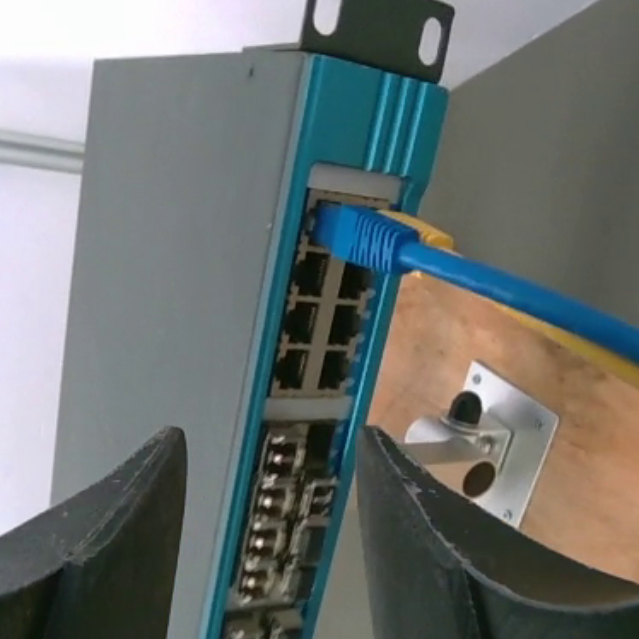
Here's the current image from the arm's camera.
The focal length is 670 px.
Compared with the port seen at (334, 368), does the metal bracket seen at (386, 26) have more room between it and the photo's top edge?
No
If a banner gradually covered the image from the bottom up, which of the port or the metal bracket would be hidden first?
The port
